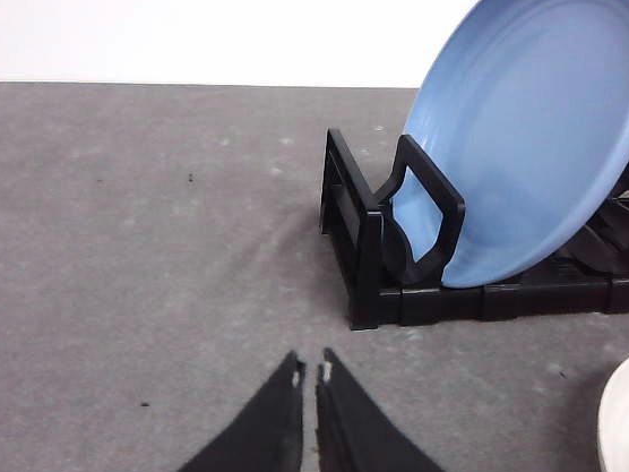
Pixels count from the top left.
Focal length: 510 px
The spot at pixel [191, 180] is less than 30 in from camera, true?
yes
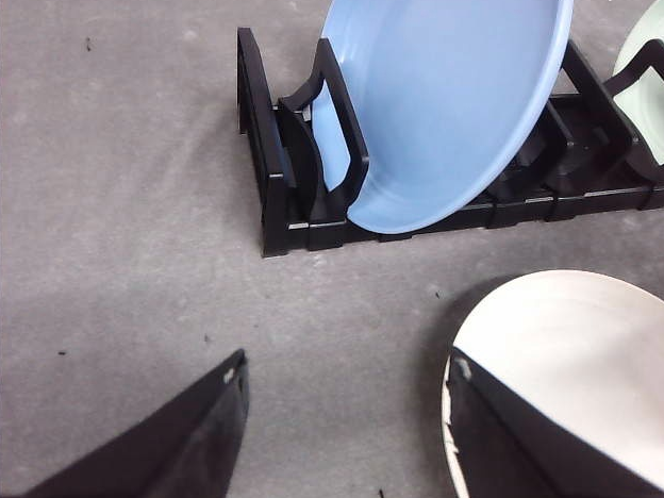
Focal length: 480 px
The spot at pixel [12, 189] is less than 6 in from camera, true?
no
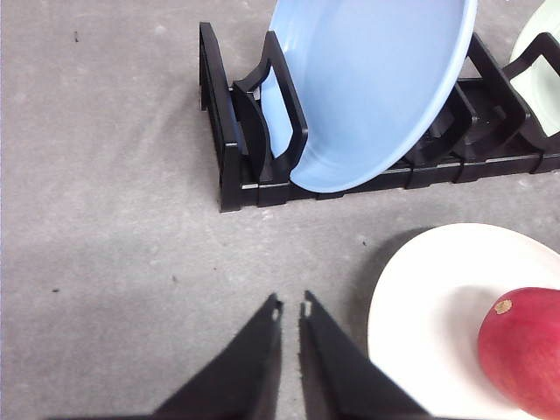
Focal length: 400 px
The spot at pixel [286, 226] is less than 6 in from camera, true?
no
